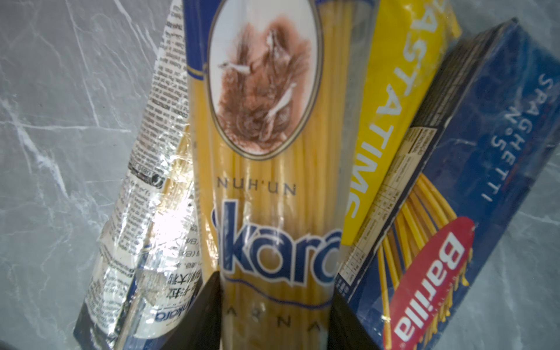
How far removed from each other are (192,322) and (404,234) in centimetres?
10.9

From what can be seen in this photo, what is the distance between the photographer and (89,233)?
0.463 feet

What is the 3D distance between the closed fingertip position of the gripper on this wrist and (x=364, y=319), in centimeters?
6.3

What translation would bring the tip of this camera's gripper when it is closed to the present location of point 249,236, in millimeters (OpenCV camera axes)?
(-7, -30, -29)

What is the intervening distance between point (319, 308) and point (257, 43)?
83 mm

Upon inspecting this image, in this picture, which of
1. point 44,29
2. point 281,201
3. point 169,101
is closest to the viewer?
point 281,201

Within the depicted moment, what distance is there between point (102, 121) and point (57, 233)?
0.276ft

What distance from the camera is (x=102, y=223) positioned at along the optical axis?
14.0cm

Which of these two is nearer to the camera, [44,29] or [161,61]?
[161,61]

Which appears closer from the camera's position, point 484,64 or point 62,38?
point 484,64

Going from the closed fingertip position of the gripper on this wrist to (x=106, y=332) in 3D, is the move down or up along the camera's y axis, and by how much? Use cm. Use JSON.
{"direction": "down", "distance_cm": 3.6}

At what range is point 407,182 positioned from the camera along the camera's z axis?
0.366 feet

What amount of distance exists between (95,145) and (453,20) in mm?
233

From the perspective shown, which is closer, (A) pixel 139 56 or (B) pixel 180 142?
(B) pixel 180 142

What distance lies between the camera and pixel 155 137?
0.333 ft

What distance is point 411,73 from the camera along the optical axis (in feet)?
0.350

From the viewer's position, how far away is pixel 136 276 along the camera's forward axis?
109 mm

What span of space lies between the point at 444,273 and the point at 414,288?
1.8 cm

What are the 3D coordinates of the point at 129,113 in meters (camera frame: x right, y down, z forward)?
(-0.095, -0.035, 0.130)

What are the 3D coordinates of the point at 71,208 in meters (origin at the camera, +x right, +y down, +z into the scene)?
(-0.142, 0.026, 0.138)

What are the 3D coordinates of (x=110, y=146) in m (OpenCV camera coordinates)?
(-0.110, -0.014, 0.133)

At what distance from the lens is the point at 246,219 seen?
0.065 m

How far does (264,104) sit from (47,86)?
159 mm

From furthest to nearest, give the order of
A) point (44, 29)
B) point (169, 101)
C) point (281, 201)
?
point (44, 29), point (169, 101), point (281, 201)

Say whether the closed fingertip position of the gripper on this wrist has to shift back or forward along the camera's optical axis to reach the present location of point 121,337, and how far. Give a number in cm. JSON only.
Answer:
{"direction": "forward", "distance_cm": 1.8}

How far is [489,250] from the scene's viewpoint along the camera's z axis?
116mm

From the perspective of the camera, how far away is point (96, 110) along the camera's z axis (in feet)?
0.425
